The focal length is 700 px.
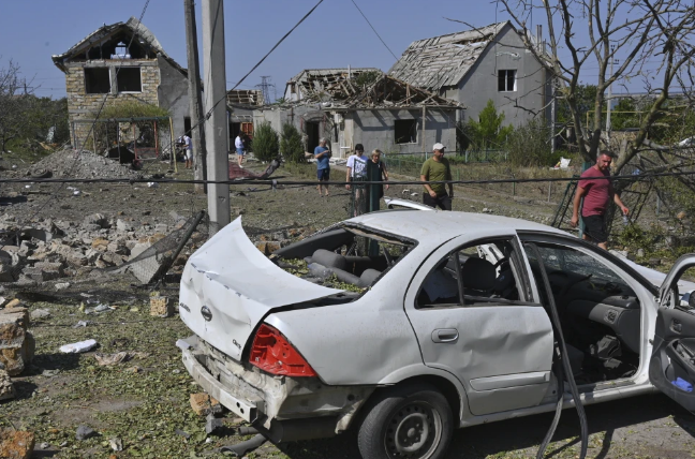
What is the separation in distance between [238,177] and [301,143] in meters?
10.8

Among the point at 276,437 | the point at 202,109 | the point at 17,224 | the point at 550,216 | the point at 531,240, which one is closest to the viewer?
the point at 276,437

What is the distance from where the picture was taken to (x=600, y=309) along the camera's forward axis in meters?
5.12

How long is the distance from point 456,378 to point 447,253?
738 millimetres

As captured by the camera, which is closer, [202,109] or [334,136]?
[202,109]

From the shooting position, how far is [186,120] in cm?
4075

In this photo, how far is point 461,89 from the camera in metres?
37.1

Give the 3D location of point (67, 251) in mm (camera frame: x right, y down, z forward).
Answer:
(-3931, 308, 9875)

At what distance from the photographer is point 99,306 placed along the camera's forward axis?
7.50 metres

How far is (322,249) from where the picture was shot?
5.40 m

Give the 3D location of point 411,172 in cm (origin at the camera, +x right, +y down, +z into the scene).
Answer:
(234, -211, 2586)

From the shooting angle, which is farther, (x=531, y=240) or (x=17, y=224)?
(x=17, y=224)

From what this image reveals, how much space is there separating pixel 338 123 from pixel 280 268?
3173 centimetres

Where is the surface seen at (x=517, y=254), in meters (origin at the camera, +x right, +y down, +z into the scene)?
(1.09, 0.16, 4.52)

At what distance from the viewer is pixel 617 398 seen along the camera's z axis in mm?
4758

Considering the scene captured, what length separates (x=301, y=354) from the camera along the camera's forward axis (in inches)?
144

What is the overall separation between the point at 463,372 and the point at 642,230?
8773 mm

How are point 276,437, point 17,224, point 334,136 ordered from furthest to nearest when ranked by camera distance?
point 334,136, point 17,224, point 276,437

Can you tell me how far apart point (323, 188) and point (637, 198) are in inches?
344

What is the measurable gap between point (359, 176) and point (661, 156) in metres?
5.31

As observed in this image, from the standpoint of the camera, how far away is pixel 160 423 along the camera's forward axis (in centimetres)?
468

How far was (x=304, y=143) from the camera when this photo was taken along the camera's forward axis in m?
36.0

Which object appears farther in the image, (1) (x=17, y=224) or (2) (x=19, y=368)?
(1) (x=17, y=224)
